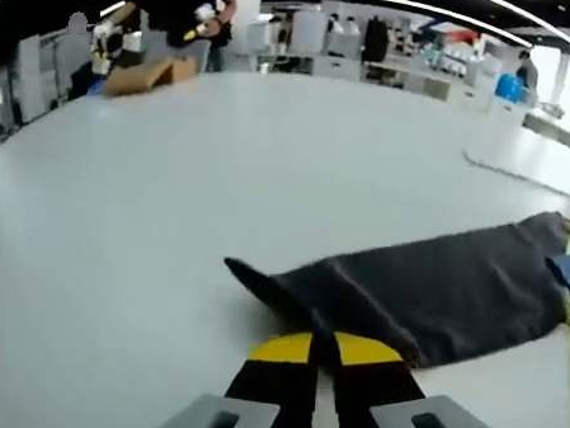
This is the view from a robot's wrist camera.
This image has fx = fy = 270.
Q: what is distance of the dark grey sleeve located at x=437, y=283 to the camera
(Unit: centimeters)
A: Around 18.3 cm.
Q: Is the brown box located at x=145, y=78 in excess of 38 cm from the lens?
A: Yes.
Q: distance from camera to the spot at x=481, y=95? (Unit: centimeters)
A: Around 165.1 cm.
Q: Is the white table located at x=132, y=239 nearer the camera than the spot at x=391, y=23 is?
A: Yes.
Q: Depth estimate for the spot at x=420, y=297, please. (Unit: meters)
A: Around 0.174 m.
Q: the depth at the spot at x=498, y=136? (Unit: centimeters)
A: Around 55.0 cm.
